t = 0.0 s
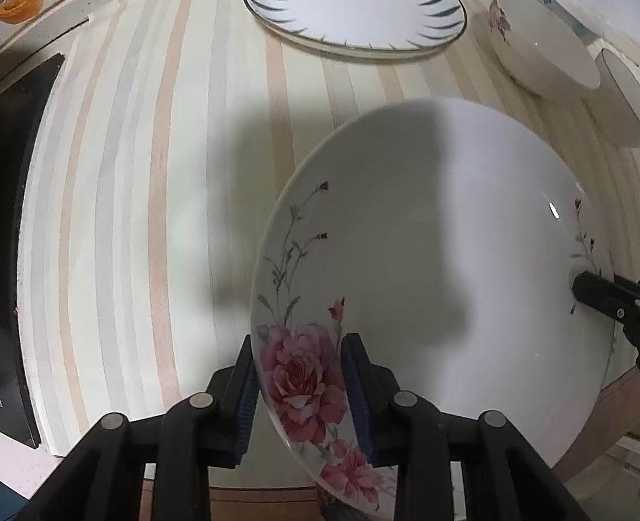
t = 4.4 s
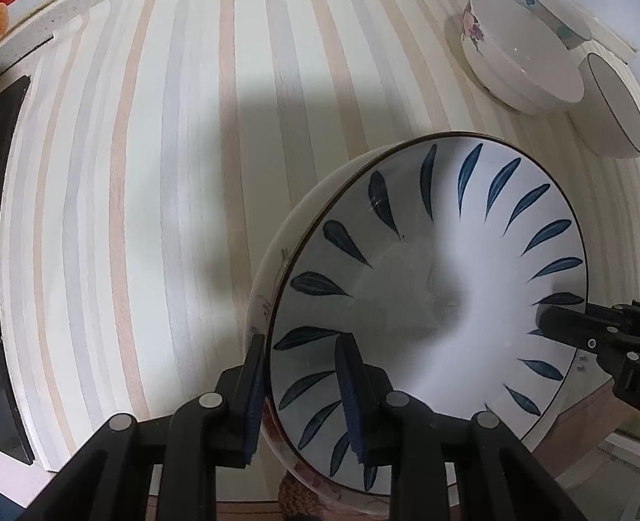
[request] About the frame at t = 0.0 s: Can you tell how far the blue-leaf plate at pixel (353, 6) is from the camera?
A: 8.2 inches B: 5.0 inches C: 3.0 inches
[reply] A: 8.2 inches
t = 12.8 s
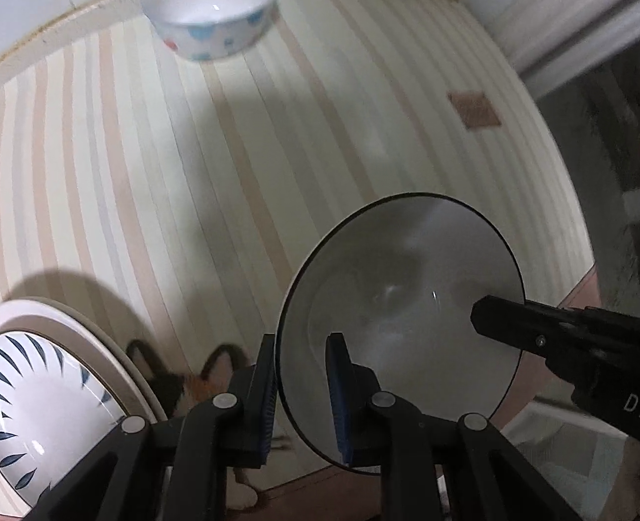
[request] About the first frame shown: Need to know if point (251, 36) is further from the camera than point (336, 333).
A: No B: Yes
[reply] B: Yes
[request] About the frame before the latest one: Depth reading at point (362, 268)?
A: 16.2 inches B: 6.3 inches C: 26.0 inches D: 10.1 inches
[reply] B: 6.3 inches
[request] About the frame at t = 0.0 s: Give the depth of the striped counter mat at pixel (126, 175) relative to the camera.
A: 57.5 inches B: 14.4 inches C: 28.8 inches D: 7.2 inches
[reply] D: 7.2 inches
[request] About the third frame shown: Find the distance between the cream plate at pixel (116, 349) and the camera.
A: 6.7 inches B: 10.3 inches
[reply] A: 6.7 inches
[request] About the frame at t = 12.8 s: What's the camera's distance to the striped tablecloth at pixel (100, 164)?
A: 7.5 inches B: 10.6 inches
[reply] A: 7.5 inches
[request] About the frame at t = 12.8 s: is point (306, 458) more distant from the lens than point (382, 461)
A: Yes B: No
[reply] A: Yes
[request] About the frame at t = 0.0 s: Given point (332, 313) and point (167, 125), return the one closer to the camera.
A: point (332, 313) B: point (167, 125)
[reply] A: point (332, 313)
